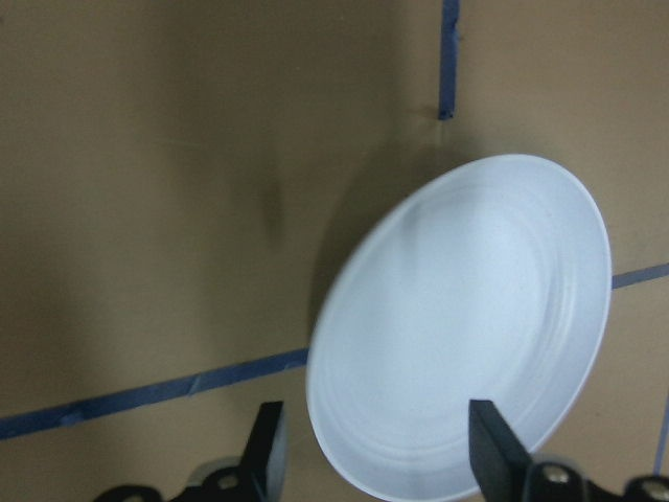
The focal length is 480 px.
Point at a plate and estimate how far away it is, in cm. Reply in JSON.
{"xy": [460, 323], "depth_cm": 28.1}
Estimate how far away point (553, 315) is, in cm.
30.4
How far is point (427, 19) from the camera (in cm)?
22.4
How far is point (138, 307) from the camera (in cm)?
20.5
